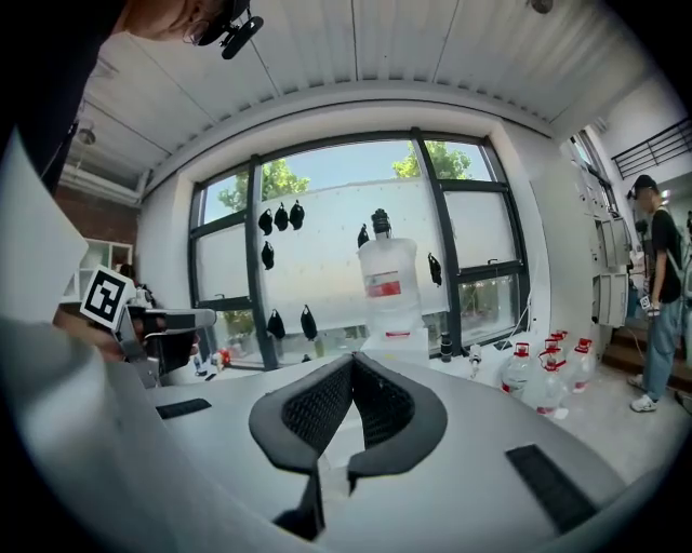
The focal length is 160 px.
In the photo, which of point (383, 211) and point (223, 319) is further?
point (223, 319)

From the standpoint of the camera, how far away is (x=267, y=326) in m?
1.315

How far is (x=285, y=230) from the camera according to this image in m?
1.384

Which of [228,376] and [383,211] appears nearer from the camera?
[383,211]

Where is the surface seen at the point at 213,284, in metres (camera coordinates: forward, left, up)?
(1.384, 1.452, -0.095)

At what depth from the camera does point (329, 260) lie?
1363mm

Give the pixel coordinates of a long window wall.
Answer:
(323,237)

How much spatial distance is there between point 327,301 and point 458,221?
4.462 ft

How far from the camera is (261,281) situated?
1.361 metres

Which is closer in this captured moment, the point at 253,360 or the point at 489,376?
the point at 489,376

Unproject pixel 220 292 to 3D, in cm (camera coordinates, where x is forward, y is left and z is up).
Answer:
(137.5, 135.2, -16.9)

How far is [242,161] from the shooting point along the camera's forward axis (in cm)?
136.6

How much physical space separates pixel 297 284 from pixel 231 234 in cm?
88.3

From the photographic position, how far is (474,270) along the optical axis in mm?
1235

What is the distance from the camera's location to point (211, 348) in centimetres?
142.3

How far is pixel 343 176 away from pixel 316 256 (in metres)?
0.788

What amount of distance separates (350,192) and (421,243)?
0.761m

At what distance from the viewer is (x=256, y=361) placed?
1.387 m
